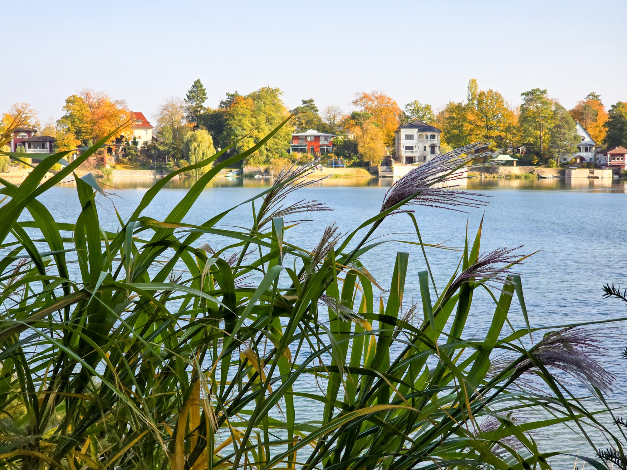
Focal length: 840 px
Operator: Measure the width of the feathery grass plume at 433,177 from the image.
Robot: approx. 0.11 metres
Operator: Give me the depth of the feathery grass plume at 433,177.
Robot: approx. 1.88 metres
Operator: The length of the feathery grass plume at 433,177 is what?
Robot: approx. 0.27 metres
